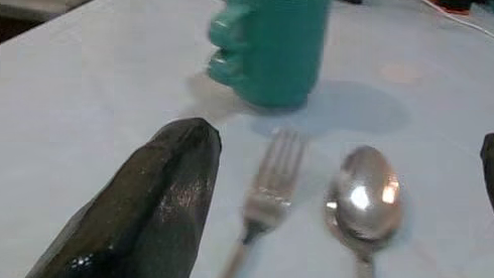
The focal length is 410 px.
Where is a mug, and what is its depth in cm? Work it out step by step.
Location: (278, 35)
Opposite edges: (210, 26), (323, 47)
Apparent size = sqrt((323 - 210)^2 + (47 - 26)^2) = 115 px
Real size: about 7.9 cm
Distance from the camera = focal length * real size / apparent size = 410 * 7.9 / 115 = 28.2 cm
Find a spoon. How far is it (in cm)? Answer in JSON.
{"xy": [363, 197], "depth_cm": 21.9}
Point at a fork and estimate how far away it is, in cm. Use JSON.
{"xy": [257, 205], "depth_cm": 22.4}
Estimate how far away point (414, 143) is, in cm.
29.9
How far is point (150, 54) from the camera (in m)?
0.370
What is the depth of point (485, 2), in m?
0.675
